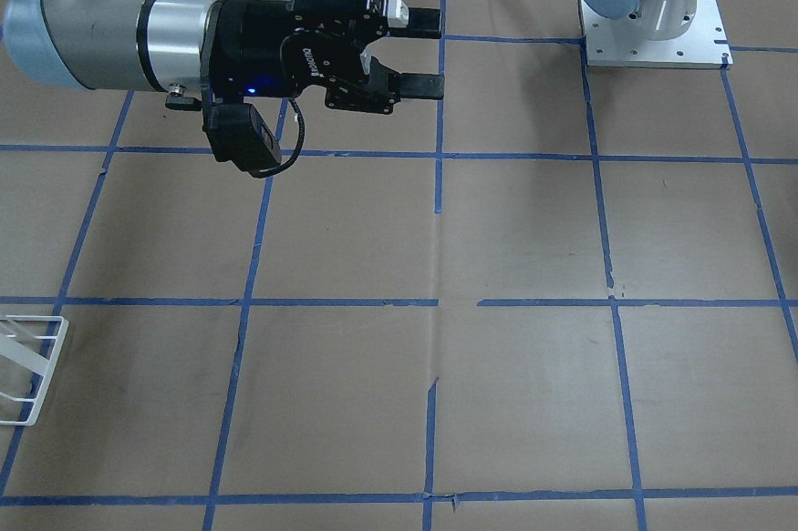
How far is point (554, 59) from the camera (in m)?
1.08
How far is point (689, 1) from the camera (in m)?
1.07
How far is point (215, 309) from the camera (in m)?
0.83
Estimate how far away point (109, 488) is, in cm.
72.2
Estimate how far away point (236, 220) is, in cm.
90.1
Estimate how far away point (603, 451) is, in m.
0.77
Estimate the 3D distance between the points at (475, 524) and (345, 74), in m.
0.52
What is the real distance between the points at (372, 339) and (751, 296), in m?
0.52
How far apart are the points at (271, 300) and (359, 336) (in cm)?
12.9
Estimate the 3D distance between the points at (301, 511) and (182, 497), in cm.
13.6
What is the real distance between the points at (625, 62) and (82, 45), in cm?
82.1
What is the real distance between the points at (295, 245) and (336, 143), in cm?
17.8
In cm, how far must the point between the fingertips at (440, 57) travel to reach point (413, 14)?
5.9
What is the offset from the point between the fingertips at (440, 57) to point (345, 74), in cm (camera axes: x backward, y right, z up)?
-0.5, -7.8, -1.2
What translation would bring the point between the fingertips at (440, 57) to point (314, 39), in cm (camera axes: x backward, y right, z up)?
3.9, -9.1, 0.4
